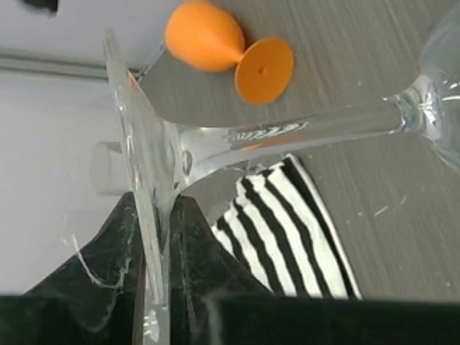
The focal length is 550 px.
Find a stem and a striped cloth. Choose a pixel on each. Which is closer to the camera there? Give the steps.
Stem: pixel (212, 149), depth ≈ 13.4 cm
Striped cloth: pixel (278, 230), depth ≈ 60.8 cm
Depths: 13.4 < 60.8
Closer: stem
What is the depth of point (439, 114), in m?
0.137
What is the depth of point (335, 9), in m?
0.558
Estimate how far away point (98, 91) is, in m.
1.003
